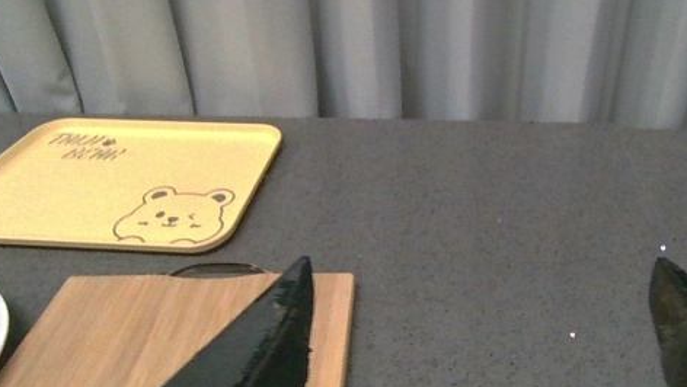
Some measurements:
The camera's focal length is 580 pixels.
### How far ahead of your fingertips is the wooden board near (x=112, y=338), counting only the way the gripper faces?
Roughly 224 millimeters ahead of the tips.

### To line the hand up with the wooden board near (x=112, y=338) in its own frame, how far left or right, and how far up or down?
It's 242 millimeters left and 274 millimeters down.

